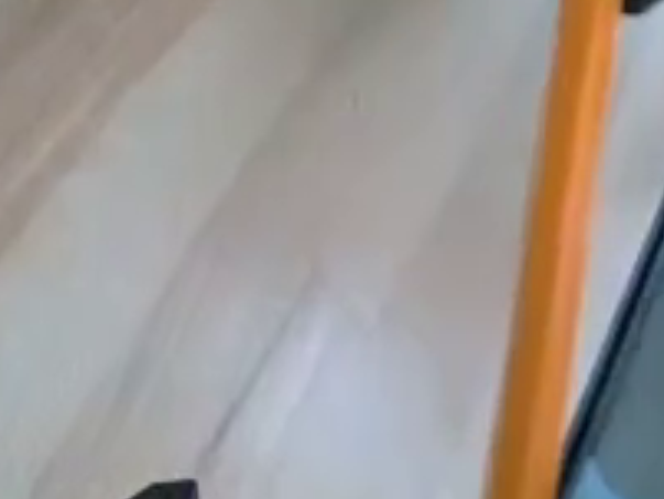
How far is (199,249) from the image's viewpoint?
166 millimetres

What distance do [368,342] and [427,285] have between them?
0.075 feet

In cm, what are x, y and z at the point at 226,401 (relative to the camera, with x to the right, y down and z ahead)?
(-1.7, 2.5, 17.2)

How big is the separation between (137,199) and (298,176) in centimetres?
3.7

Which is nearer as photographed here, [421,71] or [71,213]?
[71,213]

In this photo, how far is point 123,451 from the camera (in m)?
0.155

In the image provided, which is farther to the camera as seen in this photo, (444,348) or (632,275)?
(632,275)

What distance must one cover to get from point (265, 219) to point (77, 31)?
0.047 metres

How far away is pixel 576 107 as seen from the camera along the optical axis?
0.122 meters

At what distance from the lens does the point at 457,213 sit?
0.226 m

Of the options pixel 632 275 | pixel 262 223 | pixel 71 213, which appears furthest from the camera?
pixel 632 275

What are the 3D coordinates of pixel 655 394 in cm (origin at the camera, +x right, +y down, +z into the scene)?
(80.5, 36.3, 263.1)

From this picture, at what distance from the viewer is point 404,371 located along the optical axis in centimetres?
21.4

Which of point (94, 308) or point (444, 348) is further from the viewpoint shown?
point (444, 348)

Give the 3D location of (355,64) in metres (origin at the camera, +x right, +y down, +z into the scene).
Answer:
(0.004, -0.033, 0.195)

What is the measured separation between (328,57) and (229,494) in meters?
0.077

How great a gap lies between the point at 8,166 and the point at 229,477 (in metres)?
0.065

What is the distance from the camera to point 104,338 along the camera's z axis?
15.2cm

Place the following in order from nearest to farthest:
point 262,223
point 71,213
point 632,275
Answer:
point 71,213 → point 262,223 → point 632,275

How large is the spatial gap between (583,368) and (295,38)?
0.466ft

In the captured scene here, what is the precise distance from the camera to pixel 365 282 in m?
0.201

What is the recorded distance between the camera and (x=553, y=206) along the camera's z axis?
0.388ft

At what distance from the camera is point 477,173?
23.2 centimetres
